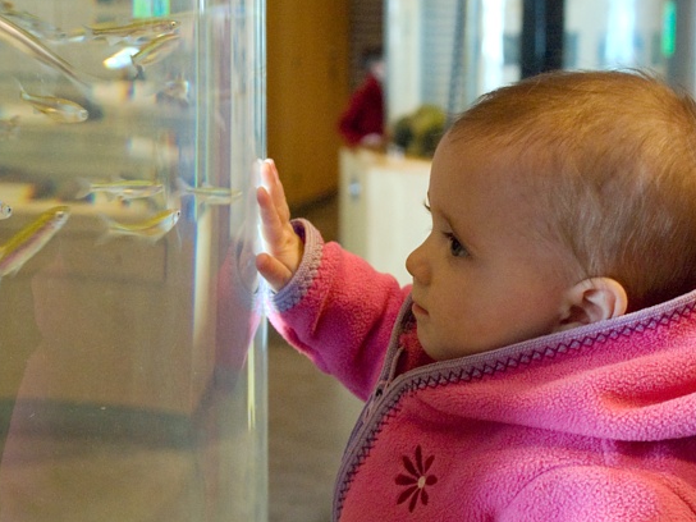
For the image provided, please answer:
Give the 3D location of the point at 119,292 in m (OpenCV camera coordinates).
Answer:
(-0.17, 0.02, 0.84)

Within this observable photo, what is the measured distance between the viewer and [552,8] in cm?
286

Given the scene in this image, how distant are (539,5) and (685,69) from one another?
54cm

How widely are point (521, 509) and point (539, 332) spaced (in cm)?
14

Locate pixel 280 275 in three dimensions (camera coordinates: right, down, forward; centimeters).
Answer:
(-5, 1, 88)

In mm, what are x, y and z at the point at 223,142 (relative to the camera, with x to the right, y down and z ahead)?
(-101, -96, 891)

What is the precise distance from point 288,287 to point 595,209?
0.27m

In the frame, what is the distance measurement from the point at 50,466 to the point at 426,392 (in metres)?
0.29

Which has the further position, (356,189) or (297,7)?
(297,7)

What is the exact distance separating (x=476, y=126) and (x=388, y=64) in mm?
2516

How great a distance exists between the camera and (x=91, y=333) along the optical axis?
83 cm

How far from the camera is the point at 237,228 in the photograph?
907 mm

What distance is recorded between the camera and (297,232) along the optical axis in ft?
3.00

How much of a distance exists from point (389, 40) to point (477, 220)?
2.55 m

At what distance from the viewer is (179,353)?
88 centimetres

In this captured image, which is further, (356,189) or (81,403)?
(356,189)

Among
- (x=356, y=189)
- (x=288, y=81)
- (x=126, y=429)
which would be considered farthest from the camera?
(x=288, y=81)

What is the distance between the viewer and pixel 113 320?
2.76 feet

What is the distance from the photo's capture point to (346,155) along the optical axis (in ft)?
11.1

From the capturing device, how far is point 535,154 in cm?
72

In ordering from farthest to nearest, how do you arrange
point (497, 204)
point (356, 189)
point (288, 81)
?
point (288, 81), point (356, 189), point (497, 204)

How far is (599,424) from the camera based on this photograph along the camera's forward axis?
2.19 ft
